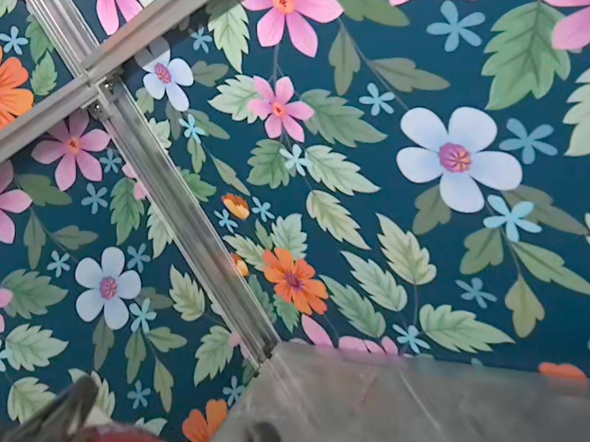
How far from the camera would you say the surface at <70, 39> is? Looks like 58.6 centimetres.
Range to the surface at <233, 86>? Roughly 53.6 centimetres from the viewpoint.
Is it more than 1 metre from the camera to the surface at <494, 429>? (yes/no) no
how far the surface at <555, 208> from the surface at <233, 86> Best guess: 25.8 centimetres.
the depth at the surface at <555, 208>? 45.7 centimetres from the camera.
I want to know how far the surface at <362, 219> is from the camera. The camera is 55.5 centimetres from the surface at <362, 219>.
